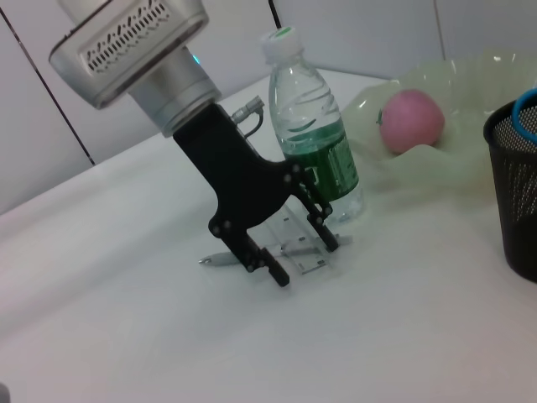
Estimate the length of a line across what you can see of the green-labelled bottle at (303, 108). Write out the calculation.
Physical span ≈ 17.7 cm
Edge pixels: (278, 28), (337, 219)
Span in the image = √((337 - 278)² + (219 - 28)²) = 200 px
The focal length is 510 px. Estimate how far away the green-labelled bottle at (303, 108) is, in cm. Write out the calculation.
Depth = focal length × physical span / span in the image = 510 × 17.7 / 200 = 45.1 cm
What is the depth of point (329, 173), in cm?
44.6
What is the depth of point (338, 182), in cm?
45.2
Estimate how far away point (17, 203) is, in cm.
85.6
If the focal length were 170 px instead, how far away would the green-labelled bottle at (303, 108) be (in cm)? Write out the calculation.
Depth = focal length × physical span / span in the image = 170 × 17.7 / 200 = 15.0 cm
